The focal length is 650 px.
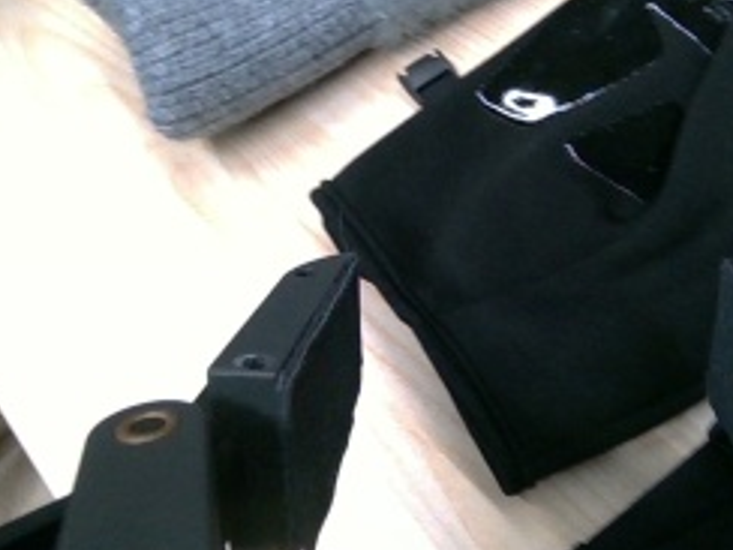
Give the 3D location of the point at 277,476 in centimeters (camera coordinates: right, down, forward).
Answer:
(-0.9, 2.1, 7.0)

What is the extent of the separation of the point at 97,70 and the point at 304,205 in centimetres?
9.6

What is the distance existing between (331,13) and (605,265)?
9.6 cm

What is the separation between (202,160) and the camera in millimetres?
188

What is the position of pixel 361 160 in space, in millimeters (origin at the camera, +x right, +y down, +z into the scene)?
(0, -27, 155)

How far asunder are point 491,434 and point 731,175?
6.9cm

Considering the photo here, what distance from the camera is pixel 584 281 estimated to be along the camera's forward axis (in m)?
0.122

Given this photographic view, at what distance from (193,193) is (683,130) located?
0.412 ft

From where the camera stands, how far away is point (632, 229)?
12.3cm

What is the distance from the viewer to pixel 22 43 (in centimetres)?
23.6

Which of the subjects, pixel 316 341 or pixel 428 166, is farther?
pixel 428 166

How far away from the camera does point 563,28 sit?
156mm

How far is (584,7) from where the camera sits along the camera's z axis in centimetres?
15.7

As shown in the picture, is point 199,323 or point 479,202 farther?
point 199,323

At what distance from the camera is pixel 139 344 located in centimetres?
17.0

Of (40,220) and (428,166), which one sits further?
(40,220)

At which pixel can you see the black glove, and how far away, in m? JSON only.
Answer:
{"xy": [677, 178], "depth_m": 0.124}

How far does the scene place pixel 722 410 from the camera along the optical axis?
84 mm
